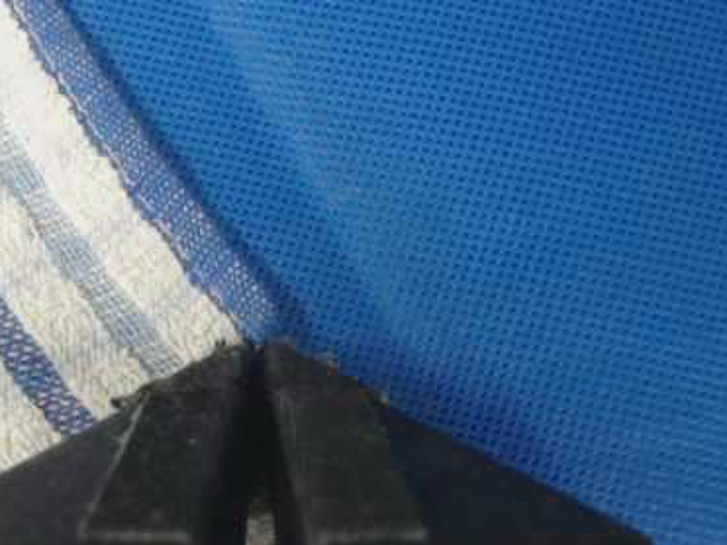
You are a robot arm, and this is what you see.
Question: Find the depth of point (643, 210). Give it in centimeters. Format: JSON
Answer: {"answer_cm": 14.5}

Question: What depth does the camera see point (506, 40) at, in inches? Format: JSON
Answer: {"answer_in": 5.7}

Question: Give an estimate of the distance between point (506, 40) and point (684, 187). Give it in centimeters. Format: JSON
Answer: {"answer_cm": 2.6}

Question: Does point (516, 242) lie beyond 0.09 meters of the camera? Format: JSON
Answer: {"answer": true}

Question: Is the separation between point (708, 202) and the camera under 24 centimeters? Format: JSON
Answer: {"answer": true}

